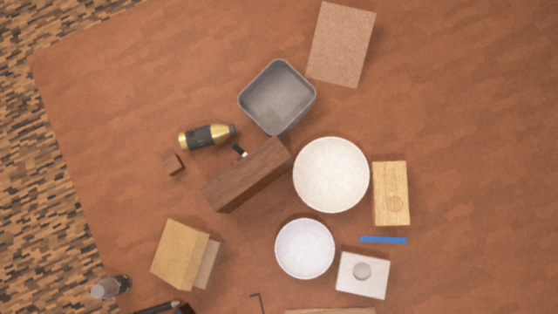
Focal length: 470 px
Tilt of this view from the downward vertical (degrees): 9
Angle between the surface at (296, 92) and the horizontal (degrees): 0
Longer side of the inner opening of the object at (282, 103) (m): 0.153
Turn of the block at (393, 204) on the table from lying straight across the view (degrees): 88
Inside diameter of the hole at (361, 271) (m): 0.043
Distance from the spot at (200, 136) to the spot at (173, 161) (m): 0.093
